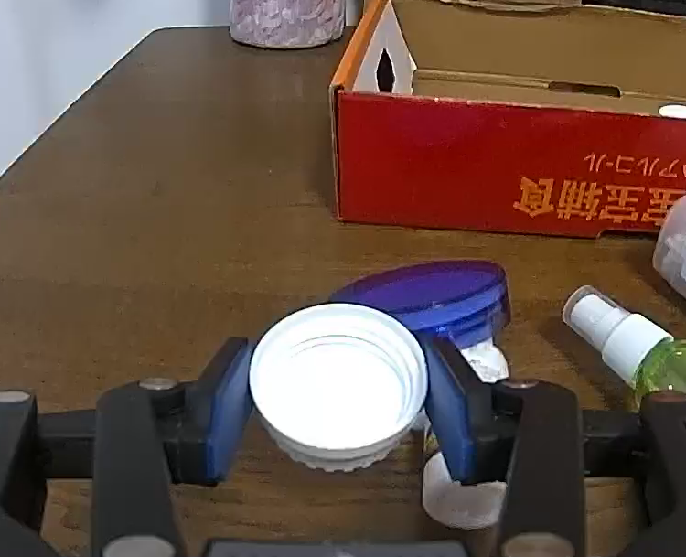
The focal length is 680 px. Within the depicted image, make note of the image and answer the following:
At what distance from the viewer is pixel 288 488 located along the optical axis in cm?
21.2

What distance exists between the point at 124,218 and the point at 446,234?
16.6 cm

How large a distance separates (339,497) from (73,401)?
0.348 feet

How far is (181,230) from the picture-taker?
33.7cm

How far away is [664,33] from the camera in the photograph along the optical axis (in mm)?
459

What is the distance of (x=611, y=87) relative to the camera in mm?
493

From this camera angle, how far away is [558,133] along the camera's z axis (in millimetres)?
291

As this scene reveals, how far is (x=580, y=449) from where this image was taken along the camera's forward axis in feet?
0.280

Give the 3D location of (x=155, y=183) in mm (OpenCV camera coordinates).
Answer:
(-108, -53, 379)

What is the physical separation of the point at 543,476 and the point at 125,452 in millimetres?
53

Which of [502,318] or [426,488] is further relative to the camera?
[502,318]

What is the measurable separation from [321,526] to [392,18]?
383mm

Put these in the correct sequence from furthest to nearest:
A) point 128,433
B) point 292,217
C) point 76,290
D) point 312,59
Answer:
point 312,59 → point 292,217 → point 76,290 → point 128,433

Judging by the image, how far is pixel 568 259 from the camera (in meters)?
0.311

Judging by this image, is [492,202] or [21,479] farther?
[492,202]

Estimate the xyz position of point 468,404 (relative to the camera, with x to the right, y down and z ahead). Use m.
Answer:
(0.021, 0.022, 0.115)

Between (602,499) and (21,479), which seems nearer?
(21,479)

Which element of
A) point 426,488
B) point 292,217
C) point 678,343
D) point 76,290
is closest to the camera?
point 426,488

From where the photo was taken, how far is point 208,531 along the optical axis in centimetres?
19.7

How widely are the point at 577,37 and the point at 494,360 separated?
0.355m

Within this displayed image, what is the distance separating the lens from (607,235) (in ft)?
1.072

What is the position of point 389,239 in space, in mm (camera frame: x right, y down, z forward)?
(22, -19, 328)

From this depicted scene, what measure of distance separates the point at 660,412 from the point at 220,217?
0.282m
